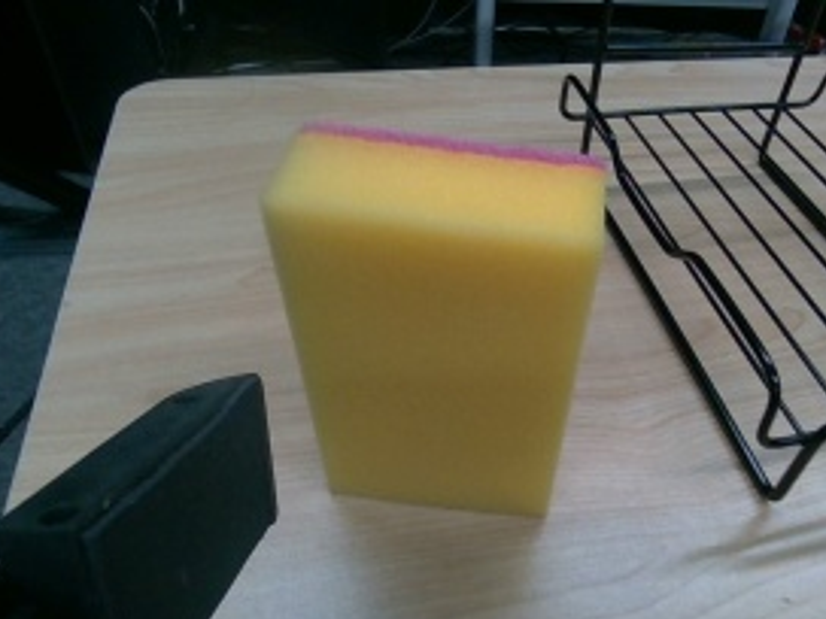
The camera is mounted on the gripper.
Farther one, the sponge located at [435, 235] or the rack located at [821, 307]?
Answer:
Looks like the rack.
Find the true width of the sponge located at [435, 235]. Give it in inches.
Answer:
Roughly 2.6 in.
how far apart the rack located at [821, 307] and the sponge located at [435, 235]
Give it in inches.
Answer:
Best guess: 8.5 in.
